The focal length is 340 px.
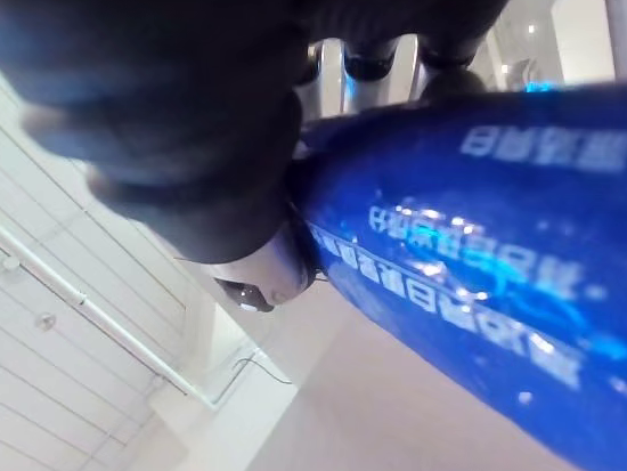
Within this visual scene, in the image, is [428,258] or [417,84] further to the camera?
[417,84]

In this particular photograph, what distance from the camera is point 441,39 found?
82 mm

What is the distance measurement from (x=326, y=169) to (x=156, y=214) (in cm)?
3.8

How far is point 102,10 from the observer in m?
0.04

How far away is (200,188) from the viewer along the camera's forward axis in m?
0.06

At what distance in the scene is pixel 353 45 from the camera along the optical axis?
11.4cm

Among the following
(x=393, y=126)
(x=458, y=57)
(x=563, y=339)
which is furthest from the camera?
(x=458, y=57)

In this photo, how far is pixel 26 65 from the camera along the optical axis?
1.67 inches

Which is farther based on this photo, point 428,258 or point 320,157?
point 320,157

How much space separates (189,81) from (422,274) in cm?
4.9

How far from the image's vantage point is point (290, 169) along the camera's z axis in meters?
0.09

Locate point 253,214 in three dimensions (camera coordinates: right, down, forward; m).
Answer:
(-0.013, -0.005, 0.074)

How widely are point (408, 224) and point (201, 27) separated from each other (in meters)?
0.04

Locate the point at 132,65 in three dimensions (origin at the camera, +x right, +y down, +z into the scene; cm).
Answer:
(-2.3, -2.1, 4.2)

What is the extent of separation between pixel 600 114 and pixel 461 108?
2.0 cm

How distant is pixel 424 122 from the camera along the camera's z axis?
0.07 metres

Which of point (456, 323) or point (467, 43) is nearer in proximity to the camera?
point (456, 323)

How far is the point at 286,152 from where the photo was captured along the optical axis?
69 mm

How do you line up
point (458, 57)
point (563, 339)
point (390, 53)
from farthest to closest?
point (390, 53), point (458, 57), point (563, 339)

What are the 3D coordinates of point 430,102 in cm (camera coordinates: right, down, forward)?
(2.3, -2.7, 6.9)

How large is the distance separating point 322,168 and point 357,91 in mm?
68

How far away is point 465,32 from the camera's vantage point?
79 millimetres

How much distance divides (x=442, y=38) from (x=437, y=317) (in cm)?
6.4
